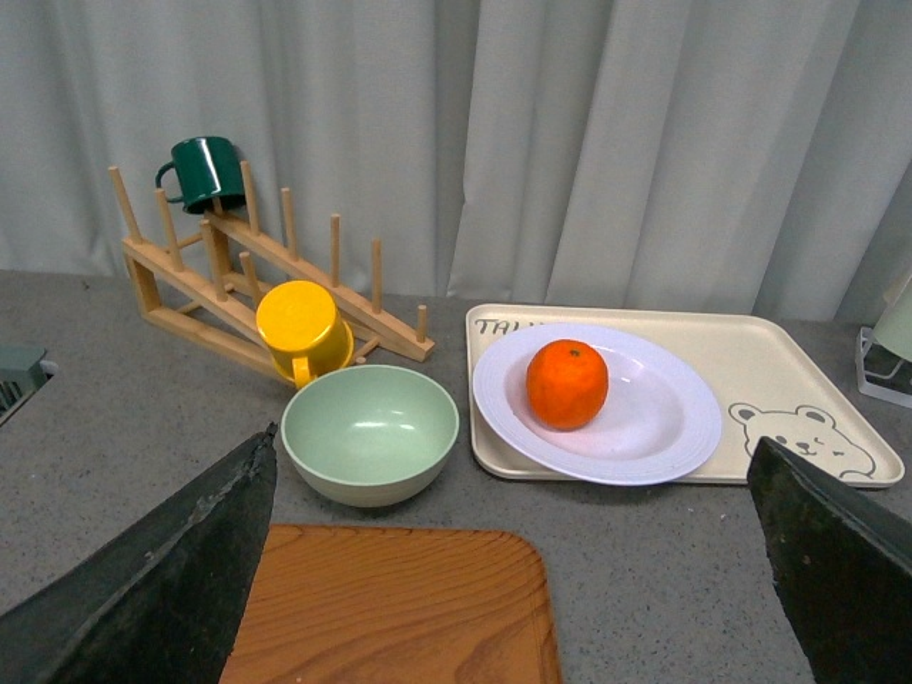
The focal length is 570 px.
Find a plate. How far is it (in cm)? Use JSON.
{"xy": [653, 433], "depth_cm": 53.2}
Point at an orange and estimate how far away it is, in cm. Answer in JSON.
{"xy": [565, 374], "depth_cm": 48.9}
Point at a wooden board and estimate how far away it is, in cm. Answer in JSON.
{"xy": [352, 604], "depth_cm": 36.1}
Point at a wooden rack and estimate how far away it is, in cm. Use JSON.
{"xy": [150, 262], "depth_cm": 57.5}
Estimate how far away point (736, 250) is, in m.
0.69
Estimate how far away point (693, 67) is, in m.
0.58
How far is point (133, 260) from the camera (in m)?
0.59
